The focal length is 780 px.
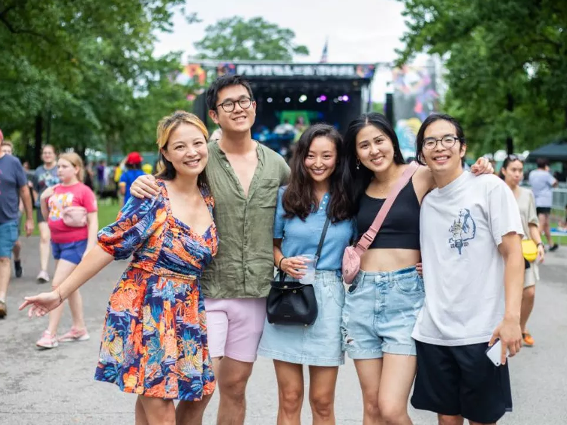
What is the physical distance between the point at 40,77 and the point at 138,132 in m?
11.8

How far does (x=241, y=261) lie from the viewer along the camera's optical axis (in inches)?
157

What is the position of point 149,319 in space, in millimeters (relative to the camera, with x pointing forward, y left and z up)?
(3537, 609, -484)

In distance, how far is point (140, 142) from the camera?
1712 inches

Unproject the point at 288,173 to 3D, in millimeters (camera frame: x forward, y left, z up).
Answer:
(4291, -29, 217)

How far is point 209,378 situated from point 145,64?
36.0 m

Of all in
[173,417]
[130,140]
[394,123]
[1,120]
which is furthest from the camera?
[130,140]

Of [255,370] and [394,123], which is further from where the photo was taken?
[394,123]

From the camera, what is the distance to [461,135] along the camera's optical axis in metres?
3.72

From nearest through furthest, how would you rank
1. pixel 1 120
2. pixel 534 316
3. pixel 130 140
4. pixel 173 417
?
1. pixel 173 417
2. pixel 534 316
3. pixel 1 120
4. pixel 130 140

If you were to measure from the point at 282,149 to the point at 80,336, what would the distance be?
65.4 ft

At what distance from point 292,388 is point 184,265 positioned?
89cm

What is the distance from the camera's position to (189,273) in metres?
3.69

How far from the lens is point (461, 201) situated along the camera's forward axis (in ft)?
11.7

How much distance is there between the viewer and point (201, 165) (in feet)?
12.3

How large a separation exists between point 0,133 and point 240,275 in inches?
227

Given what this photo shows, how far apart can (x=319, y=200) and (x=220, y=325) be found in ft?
2.67

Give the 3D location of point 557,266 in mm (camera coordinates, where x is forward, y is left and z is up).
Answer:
(13531, -4842, -951)

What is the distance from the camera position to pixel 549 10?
20247 millimetres

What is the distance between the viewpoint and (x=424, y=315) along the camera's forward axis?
143 inches

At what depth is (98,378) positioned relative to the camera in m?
3.58

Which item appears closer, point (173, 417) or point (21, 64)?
point (173, 417)
